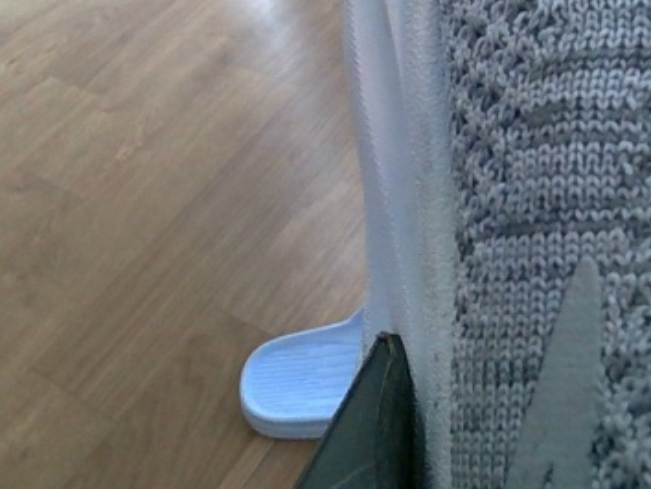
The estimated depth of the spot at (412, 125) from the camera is 95 millimeters.
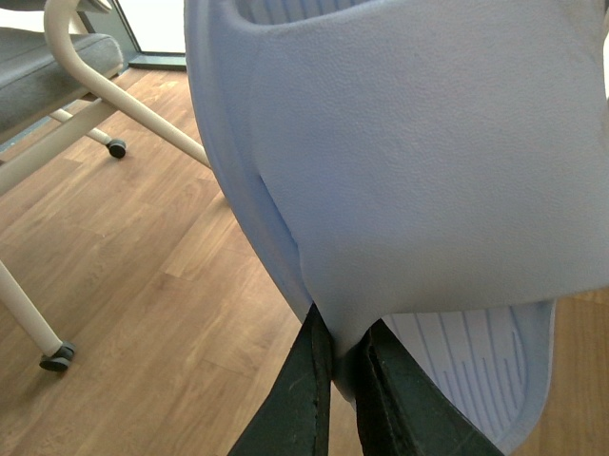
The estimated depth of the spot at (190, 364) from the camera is 674 millimeters.
